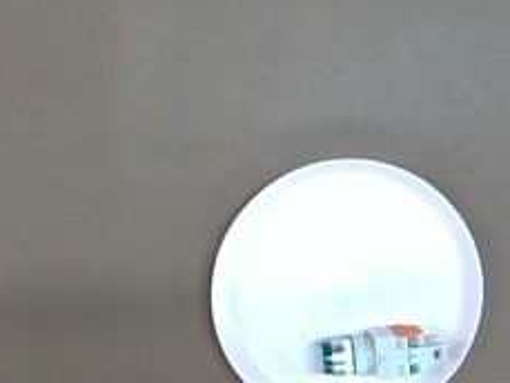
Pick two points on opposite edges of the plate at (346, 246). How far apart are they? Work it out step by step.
Actual span ≈ 18.5 cm
Edges: (212, 292), (482, 292)
Span in pixels = 482 − 212 = 270 px
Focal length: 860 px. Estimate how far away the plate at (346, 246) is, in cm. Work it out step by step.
Depth = focal length × actual span ÷ span in pixels = 860 × 18.5 ÷ 270 = 58.9 cm
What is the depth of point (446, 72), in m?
0.578
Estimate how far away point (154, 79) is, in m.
0.587
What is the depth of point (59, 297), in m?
0.615
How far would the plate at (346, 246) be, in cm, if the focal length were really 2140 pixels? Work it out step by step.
Depth = focal length × actual span ÷ span in pixels = 2140 × 18.5 ÷ 270 = 146.6 cm
